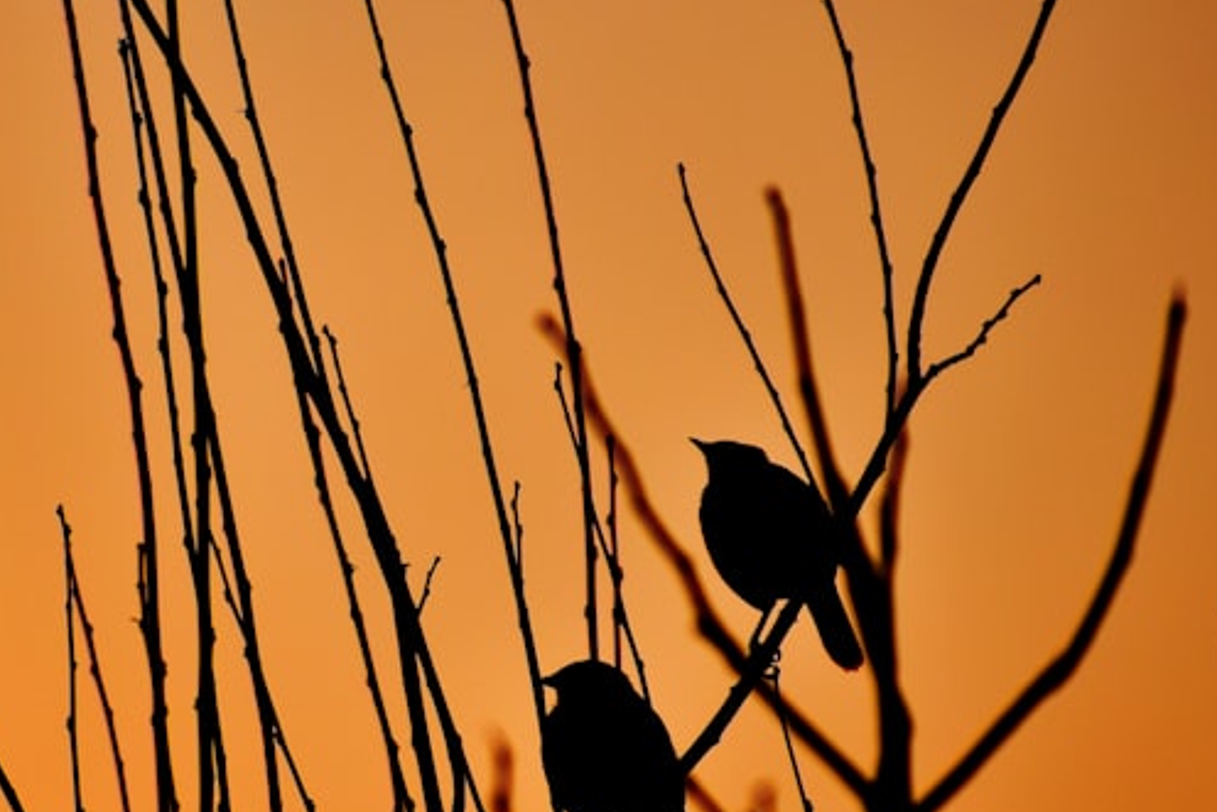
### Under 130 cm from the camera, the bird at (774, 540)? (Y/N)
N

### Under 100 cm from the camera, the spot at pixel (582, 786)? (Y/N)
N

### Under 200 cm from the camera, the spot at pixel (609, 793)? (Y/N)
Y

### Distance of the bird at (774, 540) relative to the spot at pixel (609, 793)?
roughly 0.351 m

